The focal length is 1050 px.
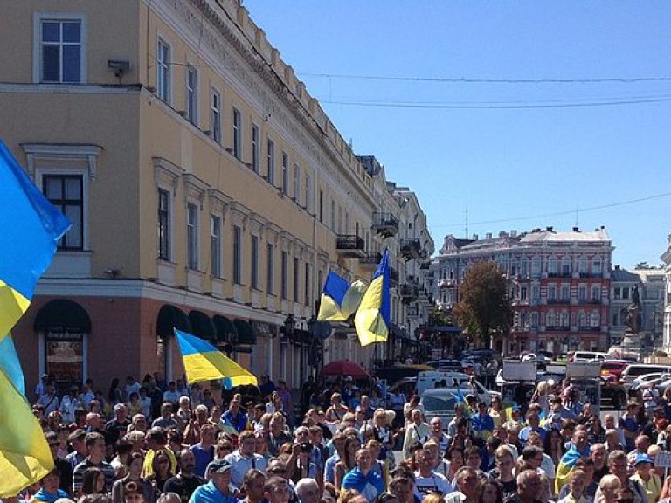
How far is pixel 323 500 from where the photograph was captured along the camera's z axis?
8578mm

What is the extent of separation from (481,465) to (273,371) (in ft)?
89.3

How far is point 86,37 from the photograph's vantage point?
25000 mm

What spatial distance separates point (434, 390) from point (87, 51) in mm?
11403

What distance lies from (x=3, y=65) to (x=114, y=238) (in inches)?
189

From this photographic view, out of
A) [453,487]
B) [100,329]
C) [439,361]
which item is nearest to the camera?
[453,487]

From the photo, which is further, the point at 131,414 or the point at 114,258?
the point at 114,258

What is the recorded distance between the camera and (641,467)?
1055 cm

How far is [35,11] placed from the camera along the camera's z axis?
24.7m

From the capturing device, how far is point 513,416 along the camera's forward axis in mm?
16531

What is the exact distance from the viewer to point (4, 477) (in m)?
6.46

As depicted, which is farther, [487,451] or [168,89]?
[168,89]

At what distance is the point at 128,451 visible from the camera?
10.4 metres

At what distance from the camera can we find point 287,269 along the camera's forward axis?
42.2m

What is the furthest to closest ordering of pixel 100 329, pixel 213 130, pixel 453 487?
pixel 213 130 → pixel 100 329 → pixel 453 487

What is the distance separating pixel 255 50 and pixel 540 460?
1055 inches

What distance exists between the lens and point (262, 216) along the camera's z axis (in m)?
37.3

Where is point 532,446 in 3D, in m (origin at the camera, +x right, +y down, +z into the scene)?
(1.93, 1.91, 10.30)

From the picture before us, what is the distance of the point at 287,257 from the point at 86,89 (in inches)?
717

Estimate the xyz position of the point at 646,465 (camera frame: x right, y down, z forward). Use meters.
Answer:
(3.11, 2.14, 10.55)

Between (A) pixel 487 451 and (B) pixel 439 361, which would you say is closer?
(A) pixel 487 451

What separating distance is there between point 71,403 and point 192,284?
930 centimetres

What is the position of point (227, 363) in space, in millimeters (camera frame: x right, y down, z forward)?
(-1551, 1613, 15141)
